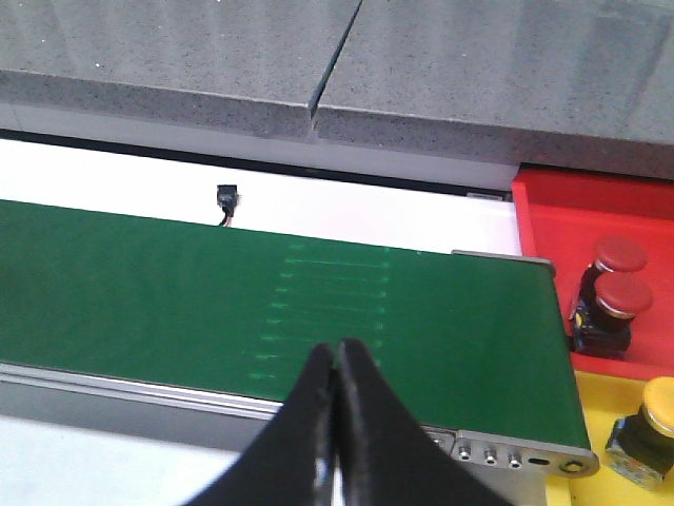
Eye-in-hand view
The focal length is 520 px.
(1) What's the distance to the spot at column 105, row 295 from the camera position?
A: 17 cm B: 55 cm C: 25 cm D: 37 cm
Solution: D
(2) How far back from the lens is the spot at column 39, row 484?
A: 15 cm B: 34 cm C: 23 cm
Solution: B
(3) Tell me the distance between the camera and the spot at column 556, row 154.
A: 110 cm B: 501 cm C: 234 cm D: 51 cm
Solution: D
(4) What is the range offset of the spot at column 73, row 44 behind the spot at column 45, row 306?
A: 12 cm B: 5 cm C: 55 cm D: 25 cm
Solution: D
(5) How far back from the lens is the spot at column 326, row 298?
A: 80 cm B: 37 cm
Solution: B
